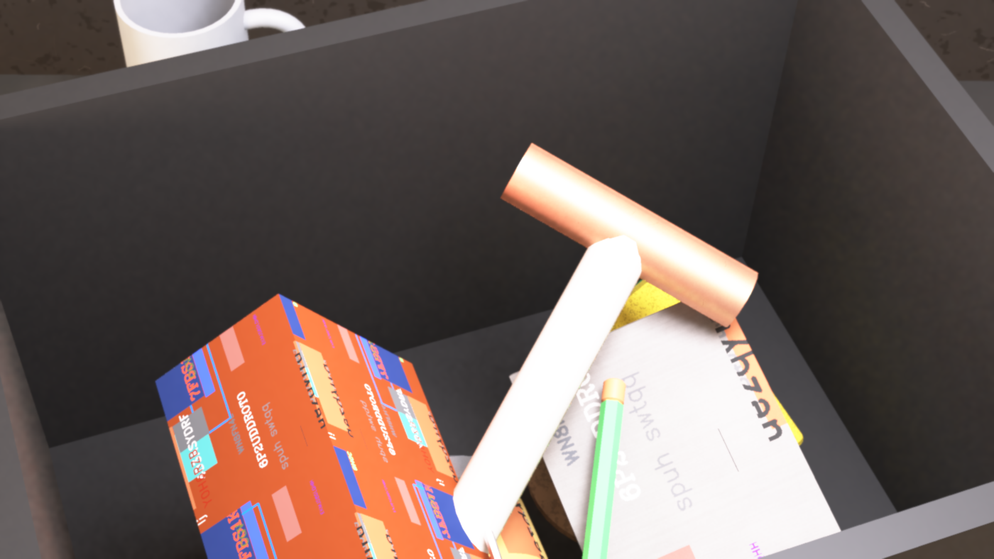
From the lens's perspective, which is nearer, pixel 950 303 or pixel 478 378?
pixel 950 303

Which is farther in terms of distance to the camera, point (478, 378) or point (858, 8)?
point (478, 378)

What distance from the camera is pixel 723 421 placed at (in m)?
0.689

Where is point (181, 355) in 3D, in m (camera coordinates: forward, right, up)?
(0.781, -0.150, -0.036)

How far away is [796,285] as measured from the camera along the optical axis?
2.724 feet

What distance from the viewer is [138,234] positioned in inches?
27.92

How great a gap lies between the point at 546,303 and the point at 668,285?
0.573ft

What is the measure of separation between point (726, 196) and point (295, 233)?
9.12 inches

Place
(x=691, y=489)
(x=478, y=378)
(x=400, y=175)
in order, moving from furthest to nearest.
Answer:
(x=478, y=378)
(x=400, y=175)
(x=691, y=489)

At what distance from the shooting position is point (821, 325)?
2.673 feet

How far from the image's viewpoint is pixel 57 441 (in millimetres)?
796

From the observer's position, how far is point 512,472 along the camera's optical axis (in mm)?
655

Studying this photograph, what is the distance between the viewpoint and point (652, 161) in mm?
799

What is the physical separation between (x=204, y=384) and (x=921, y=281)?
0.307 m

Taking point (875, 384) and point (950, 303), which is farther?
point (875, 384)

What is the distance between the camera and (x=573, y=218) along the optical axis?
2.239 feet

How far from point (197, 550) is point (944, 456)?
1.124ft

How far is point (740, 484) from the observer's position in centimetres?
67.8

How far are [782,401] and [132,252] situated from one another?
331 mm

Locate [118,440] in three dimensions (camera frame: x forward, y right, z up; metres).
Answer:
(0.801, -0.185, -0.079)

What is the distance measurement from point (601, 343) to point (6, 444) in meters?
0.248

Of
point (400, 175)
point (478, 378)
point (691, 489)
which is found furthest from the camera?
point (478, 378)

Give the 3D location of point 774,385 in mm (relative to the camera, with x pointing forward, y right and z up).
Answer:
(833, 141, -54)
